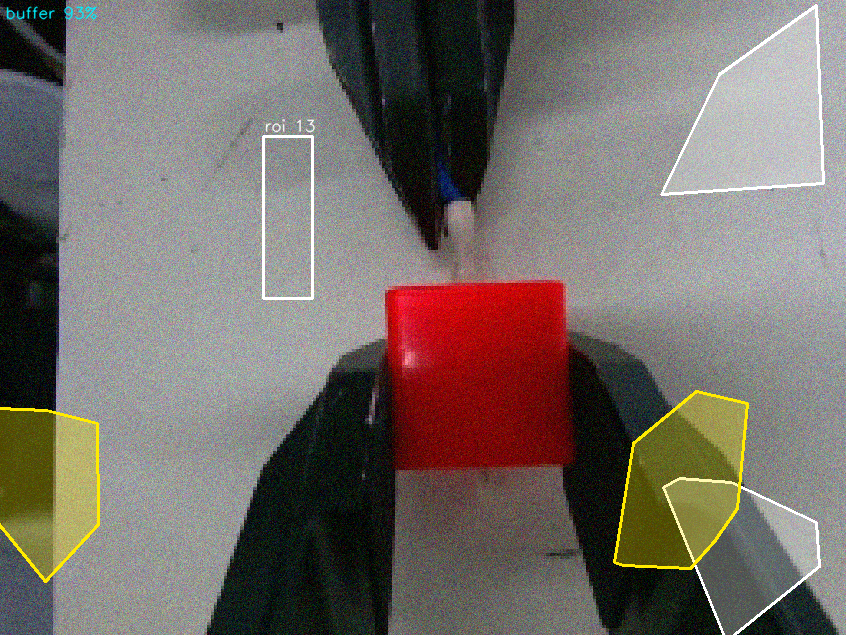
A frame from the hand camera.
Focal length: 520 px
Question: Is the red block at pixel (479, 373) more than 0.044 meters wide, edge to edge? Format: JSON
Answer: {"estimate": false}

